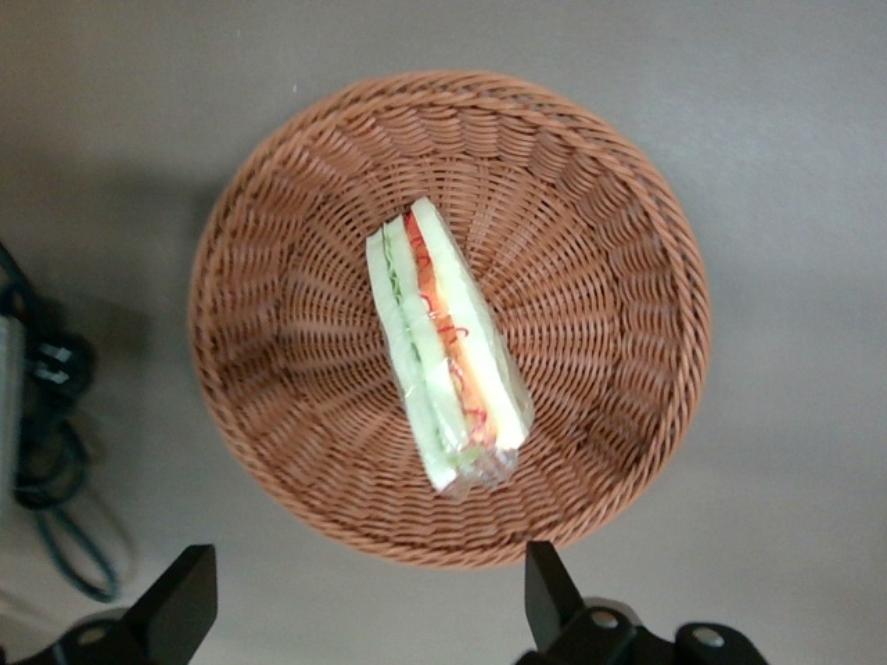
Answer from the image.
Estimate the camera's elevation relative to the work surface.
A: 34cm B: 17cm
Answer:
A
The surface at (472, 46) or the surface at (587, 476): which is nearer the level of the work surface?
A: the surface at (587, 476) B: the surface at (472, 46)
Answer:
B
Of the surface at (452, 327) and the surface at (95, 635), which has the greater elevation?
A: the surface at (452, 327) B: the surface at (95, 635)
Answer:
B
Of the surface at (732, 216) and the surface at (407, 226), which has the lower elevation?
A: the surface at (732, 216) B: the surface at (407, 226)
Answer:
A
